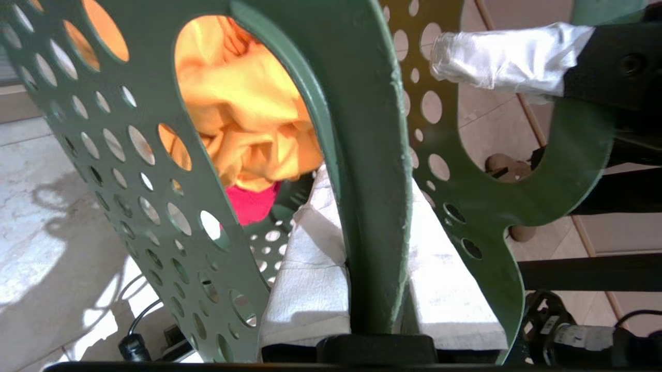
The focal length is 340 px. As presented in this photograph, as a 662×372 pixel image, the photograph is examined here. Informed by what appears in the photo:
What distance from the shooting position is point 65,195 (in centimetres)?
52.2

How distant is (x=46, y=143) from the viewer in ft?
1.595

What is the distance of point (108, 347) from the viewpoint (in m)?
0.562
